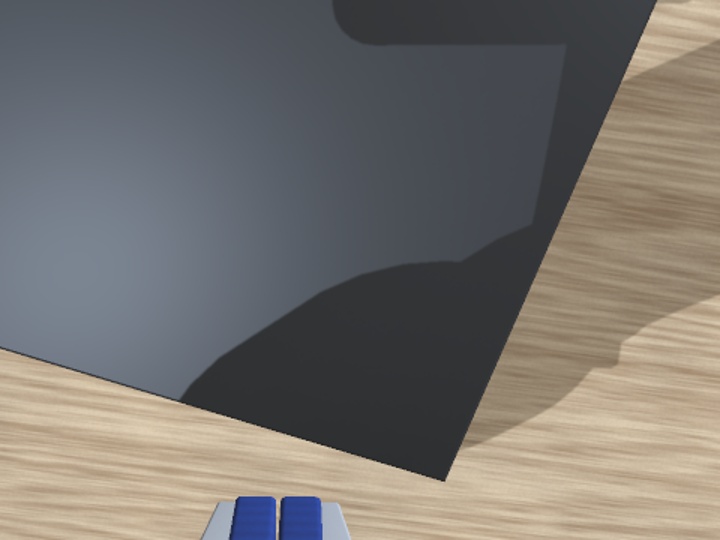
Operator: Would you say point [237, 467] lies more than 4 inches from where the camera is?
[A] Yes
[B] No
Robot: [A] Yes
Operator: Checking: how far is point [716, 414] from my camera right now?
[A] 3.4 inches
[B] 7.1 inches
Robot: [B] 7.1 inches
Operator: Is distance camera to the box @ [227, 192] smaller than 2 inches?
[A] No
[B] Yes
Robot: [A] No
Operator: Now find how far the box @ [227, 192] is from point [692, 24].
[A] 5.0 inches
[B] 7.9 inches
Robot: [A] 5.0 inches
